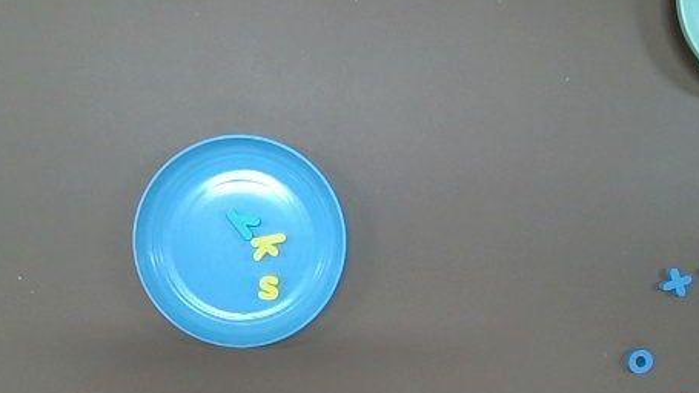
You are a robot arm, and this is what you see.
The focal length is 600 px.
the blue plate at 237,224 depth value (centimetres): 56.5
breadth of the blue plate at 237,224 (centimetres): 19.6
